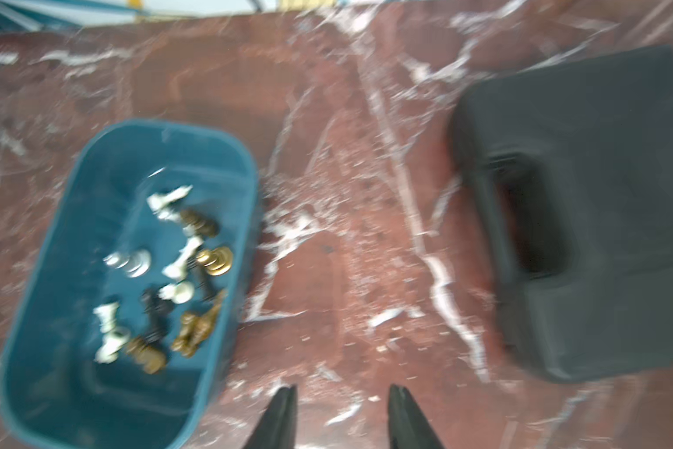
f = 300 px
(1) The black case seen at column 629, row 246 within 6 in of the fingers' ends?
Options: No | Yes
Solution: No
